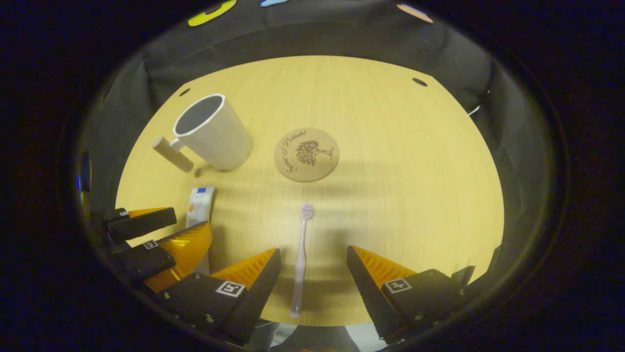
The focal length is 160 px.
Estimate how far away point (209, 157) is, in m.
0.16
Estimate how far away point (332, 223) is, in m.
0.17
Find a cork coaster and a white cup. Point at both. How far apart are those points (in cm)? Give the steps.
Cork coaster: pixel (306, 148), depth ~ 20.7 cm
White cup: pixel (209, 128), depth ~ 12.4 cm
Gap in the image plane ~ 9.4 cm
Depth gap = 20.7 - 12.4 = 8.3 cm
Distance = sqrt(gap in the image plane**2 + depth gap**2) = sqrt(9.4**2 + 8.3**2) = 12.5 cm
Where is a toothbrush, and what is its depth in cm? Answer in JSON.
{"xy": [306, 207], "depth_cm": 18.0}
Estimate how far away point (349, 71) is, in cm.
32.2
